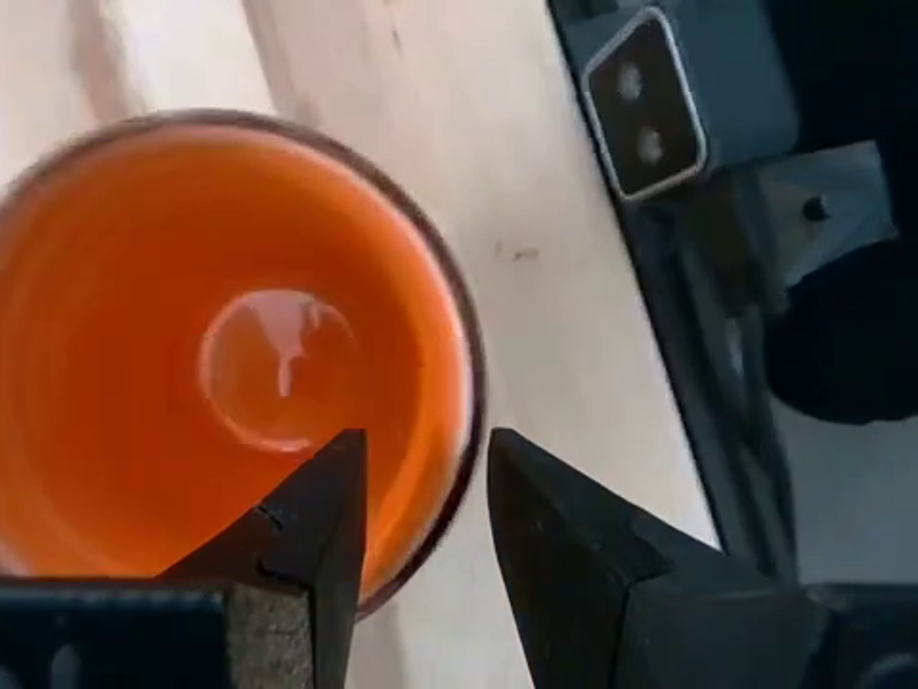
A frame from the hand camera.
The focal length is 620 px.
Prompt: Need the left-right offset of the orange mug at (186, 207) wrt the fingertips. A rough figure will do.
Response: Best guess: 46 mm left.

Prompt: How far must you still advance to be level with the orange mug? A rough figure will do.
Response: Still 21 mm.

Prompt: how about the orange mug, up or down from the gripper's centerline in the gripper cam?
Response: Shift up, then it points at the orange mug.

